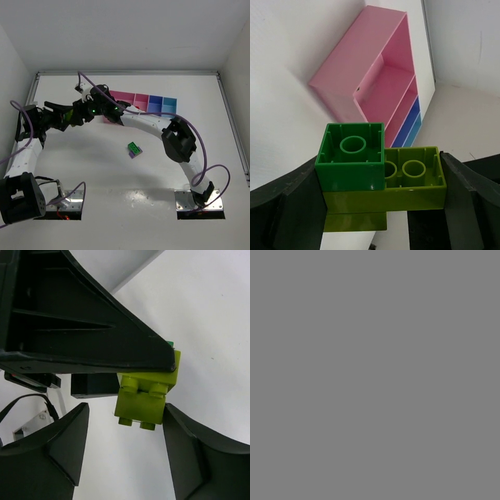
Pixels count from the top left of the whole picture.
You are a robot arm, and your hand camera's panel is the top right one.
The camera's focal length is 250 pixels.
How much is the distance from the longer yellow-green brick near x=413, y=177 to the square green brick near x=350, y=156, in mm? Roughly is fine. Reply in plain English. The 3D distance between the longer yellow-green brick near x=413, y=177 and the square green brick near x=350, y=156 comes to 35 mm.
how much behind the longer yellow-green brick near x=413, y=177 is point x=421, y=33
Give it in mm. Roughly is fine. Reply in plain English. Along the optical axis, point x=421, y=33 lies beyond the longer yellow-green brick near x=413, y=177 by 531 mm.
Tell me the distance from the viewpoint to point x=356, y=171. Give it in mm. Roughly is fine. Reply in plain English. In this image, the depth of point x=356, y=171 is roughly 119 mm.
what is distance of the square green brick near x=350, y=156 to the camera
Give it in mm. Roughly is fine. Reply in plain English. Seen from the camera, the square green brick near x=350, y=156 lies at a depth of 126 mm.
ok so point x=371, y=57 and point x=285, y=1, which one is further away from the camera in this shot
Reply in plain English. In terms of distance to the camera, between point x=371, y=57 and point x=285, y=1 the larger belongs to point x=371, y=57.
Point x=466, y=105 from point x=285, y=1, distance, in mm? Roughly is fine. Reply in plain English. In the real scene, point x=466, y=105 and point x=285, y=1 are separated by 871 mm, point to point.
